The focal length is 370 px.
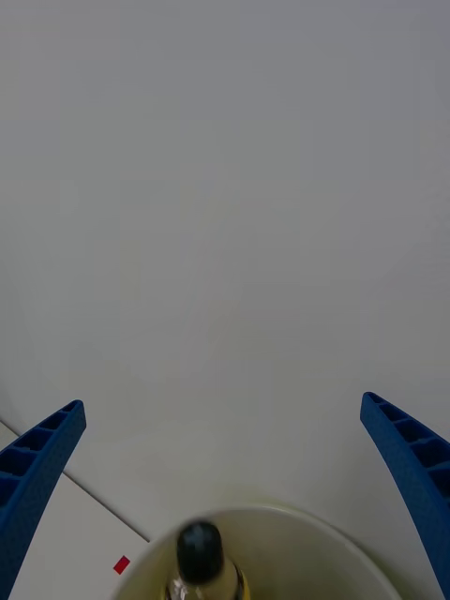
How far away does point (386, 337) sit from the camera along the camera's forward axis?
201 millimetres

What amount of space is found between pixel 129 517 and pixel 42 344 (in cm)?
24.1

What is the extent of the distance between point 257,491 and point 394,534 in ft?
0.351

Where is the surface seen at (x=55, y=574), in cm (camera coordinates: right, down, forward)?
(-21.1, 34.7, 46.5)

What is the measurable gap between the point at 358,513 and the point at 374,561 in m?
0.045

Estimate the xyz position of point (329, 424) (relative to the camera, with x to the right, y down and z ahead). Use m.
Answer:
(0.071, 0.080, 0.242)

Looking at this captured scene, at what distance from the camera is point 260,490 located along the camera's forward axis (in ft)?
1.001

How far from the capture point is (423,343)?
192 millimetres

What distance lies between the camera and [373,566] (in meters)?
0.254

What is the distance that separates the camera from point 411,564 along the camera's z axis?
244 mm

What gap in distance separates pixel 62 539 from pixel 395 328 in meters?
0.535

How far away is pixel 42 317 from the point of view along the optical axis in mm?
396

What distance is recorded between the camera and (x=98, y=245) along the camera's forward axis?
1.020 ft

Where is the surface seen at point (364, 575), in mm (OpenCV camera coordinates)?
(100, 190, 254)

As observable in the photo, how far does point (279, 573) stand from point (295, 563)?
2.4cm

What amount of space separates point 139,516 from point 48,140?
0.416 m

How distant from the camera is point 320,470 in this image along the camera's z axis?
259 millimetres

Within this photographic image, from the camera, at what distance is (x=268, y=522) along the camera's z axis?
29.8 cm
